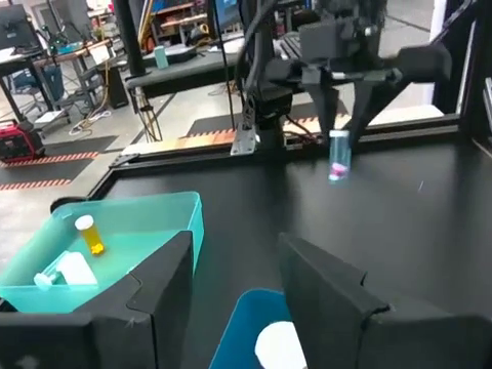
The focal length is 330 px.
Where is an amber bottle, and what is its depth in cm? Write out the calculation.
Position in the image: (90, 235)
Edge pixels: (81, 216), (100, 254)
Span in the image = √((100 - 81)² + (254 - 216)²) = 42 px
True span ≈ 6.9 cm
Distance from the camera = focal length · true span / span in the image = 330 · 6.9 / 42 = 54.2 cm
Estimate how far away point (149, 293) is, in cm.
6.5
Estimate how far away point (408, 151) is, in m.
0.597
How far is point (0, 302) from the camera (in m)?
0.462
